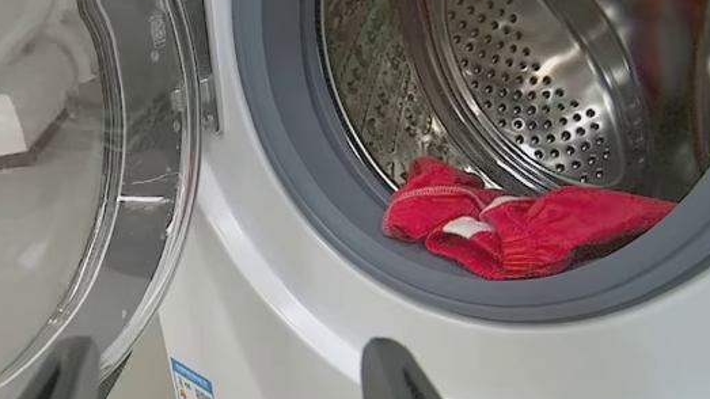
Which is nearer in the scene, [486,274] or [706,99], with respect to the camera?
[486,274]

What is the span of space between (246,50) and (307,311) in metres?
0.206

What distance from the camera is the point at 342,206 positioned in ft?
1.642

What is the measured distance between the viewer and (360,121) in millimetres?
747

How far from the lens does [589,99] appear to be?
0.755m

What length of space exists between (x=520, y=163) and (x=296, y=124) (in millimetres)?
382

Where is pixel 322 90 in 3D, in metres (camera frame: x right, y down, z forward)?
(-0.028, -0.086, 0.555)

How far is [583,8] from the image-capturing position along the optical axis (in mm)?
733

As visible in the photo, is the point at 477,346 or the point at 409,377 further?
the point at 477,346

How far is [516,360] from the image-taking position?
0.439 m

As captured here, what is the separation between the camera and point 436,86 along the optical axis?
84.3 centimetres

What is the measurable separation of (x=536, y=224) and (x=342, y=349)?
0.170 metres

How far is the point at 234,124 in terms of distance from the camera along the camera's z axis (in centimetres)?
52.1

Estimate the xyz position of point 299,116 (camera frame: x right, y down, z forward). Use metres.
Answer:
(-0.044, -0.062, 0.520)

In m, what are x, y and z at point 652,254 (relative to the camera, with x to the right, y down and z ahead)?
(0.146, 0.030, 0.369)

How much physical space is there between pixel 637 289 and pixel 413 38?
0.497 metres

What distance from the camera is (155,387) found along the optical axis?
2.748 feet

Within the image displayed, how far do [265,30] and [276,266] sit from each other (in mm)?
183

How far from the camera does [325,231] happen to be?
1.641 ft

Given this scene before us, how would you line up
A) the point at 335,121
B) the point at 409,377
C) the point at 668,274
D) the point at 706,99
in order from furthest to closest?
the point at 706,99, the point at 335,121, the point at 668,274, the point at 409,377

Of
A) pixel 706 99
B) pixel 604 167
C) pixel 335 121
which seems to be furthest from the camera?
pixel 604 167

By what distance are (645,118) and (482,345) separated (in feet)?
1.229

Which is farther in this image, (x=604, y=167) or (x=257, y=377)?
(x=604, y=167)
